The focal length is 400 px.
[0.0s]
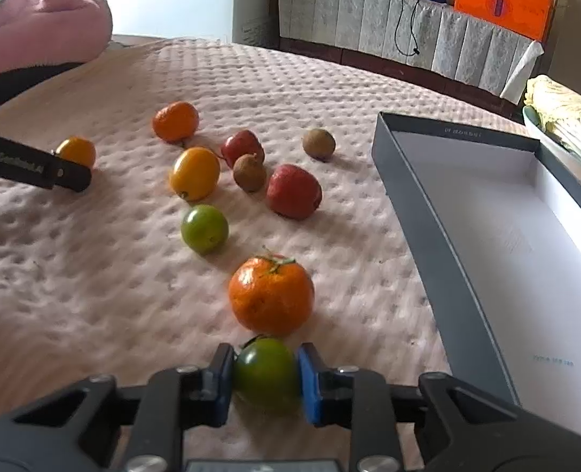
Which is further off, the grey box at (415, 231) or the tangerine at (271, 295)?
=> The grey box.
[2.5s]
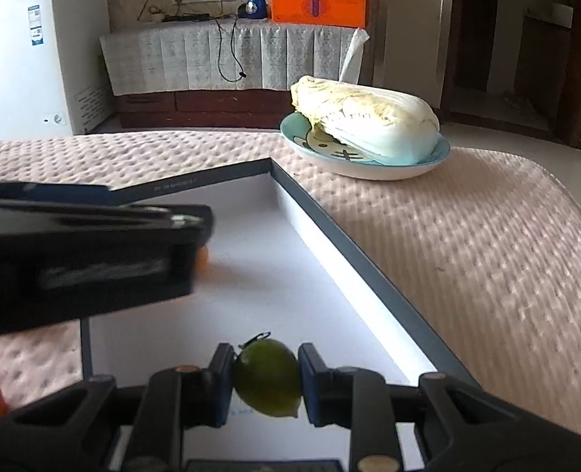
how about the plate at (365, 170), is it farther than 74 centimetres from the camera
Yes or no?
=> No.
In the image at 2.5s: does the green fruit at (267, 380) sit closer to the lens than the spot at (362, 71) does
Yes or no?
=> Yes.
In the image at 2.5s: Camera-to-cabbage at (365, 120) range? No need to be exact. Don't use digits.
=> Forty-two centimetres.
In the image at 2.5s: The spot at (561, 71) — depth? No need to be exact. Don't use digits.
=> Two hundred sixteen centimetres.
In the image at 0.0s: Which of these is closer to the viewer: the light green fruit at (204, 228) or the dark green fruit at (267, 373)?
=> The dark green fruit.
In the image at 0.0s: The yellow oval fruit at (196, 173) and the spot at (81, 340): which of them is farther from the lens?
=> The yellow oval fruit at (196, 173).
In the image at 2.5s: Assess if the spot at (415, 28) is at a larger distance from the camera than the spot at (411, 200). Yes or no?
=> Yes.
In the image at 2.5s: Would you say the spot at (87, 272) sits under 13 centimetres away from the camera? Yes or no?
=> Yes.
